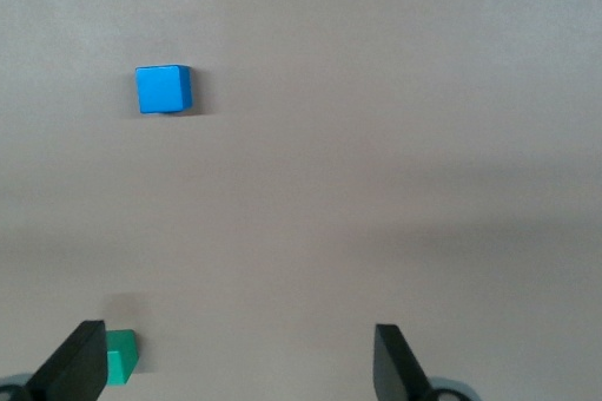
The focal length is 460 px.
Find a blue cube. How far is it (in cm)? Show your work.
Position in the image: (163, 89)
Edges: (137, 91), (192, 87)
Size in the image = √((192 − 137)² + (91 − 87)²) = 55 px
Physical size ≈ 6.1 cm
Depth = focal length × physical size ÷ size in the image = 460 × 6.1 ÷ 55 = 51.0 cm
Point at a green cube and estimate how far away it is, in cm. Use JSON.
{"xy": [121, 356], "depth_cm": 57.1}
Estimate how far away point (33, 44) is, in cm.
53.0
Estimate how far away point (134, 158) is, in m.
0.555
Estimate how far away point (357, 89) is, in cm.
53.1
